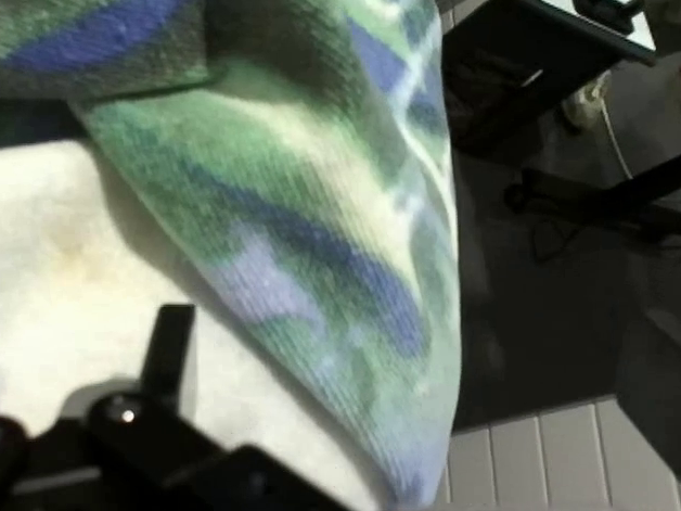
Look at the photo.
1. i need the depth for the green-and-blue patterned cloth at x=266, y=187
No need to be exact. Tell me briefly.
Approximately 168 mm.
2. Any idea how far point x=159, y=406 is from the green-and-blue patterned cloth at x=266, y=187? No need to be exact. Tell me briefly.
Looks like 66 mm.
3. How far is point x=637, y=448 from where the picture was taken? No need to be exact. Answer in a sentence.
It's roughly 831 mm from the lens.
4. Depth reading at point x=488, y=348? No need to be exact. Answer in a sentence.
Its depth is about 1611 mm.
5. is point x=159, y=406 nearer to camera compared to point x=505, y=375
yes
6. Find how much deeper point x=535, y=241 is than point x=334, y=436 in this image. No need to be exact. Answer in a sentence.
My estimate is 1642 mm.
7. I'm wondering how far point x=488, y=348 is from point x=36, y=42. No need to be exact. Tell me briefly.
~1514 mm
